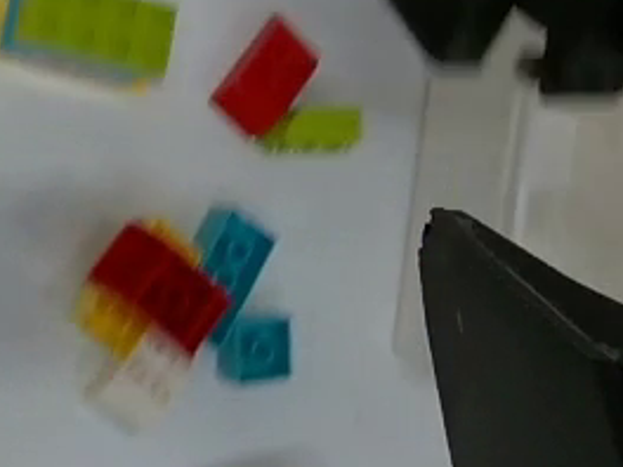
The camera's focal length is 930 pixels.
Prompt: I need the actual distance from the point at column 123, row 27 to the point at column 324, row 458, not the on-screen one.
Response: 26.7 centimeters

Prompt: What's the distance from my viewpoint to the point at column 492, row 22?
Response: 29.4 centimeters

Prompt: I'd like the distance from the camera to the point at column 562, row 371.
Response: 9.5 centimeters

